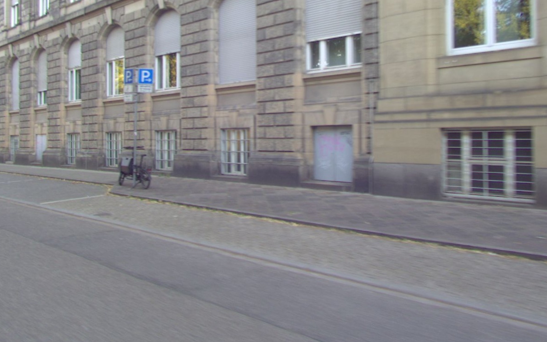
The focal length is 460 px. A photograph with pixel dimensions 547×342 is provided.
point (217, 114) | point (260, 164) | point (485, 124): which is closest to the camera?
point (485, 124)

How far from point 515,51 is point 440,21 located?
1.65 metres

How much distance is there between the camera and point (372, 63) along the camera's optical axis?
35.3 feet

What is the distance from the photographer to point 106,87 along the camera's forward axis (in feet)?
62.7

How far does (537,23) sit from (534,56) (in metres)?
0.71

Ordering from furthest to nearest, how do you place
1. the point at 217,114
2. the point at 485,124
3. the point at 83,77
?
the point at 83,77, the point at 217,114, the point at 485,124

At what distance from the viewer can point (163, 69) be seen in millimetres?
17182

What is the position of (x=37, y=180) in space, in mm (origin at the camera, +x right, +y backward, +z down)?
(-9190, -17644, 354)

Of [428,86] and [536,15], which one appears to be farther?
[428,86]

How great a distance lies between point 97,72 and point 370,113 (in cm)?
1289

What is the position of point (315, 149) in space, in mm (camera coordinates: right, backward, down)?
(1116, -12338, -554)

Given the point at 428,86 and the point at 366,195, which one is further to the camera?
the point at 366,195

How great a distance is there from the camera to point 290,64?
12275 millimetres

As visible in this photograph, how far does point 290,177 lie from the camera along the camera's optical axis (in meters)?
12.3

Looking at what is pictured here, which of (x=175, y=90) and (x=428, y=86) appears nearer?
(x=428, y=86)

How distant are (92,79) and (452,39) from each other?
14.9m

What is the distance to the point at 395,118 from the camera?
406 inches

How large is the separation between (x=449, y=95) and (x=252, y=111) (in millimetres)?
5853

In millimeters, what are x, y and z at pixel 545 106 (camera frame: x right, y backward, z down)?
(4901, -8443, -1142)

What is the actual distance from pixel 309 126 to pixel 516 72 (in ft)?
16.4

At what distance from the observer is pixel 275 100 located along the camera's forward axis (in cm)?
1270

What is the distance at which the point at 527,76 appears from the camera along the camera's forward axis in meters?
8.80

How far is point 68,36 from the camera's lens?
20.3 m
